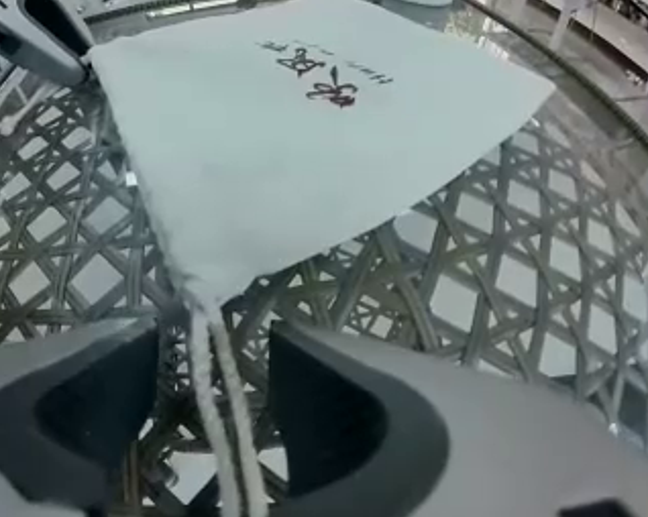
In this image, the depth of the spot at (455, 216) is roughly 16.9 centimeters.
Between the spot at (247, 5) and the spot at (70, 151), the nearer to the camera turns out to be the spot at (70, 151).
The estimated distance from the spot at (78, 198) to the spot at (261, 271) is 12.5 centimeters.
